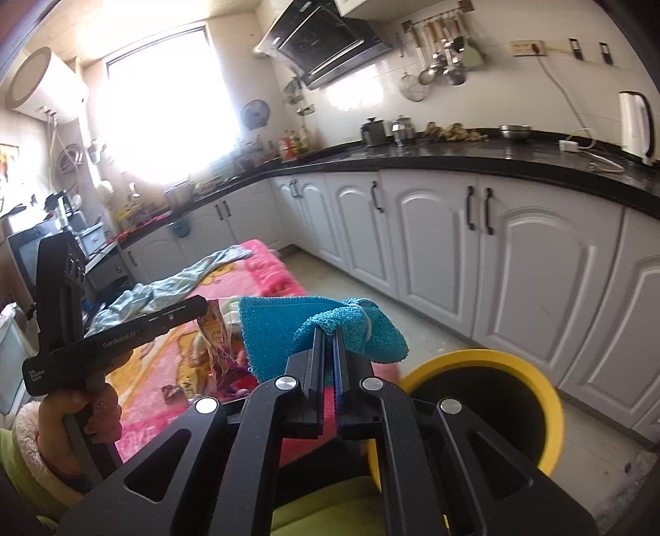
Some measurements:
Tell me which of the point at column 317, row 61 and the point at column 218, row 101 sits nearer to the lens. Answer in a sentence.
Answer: From the camera's viewpoint, the closer of the point at column 317, row 61 and the point at column 218, row 101 is the point at column 317, row 61.
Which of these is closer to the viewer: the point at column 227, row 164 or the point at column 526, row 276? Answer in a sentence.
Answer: In this photo, of the point at column 227, row 164 and the point at column 526, row 276, the one closer to the camera is the point at column 526, row 276.
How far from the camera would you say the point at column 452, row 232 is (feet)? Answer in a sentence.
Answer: The point at column 452, row 232 sits 2.3 feet from the camera.
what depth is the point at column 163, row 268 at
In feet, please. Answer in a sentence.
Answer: The picture puts the point at column 163, row 268 at a depth of 5.3 feet.
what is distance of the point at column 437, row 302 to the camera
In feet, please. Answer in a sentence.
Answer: The point at column 437, row 302 lies at roughly 3.0 feet from the camera.
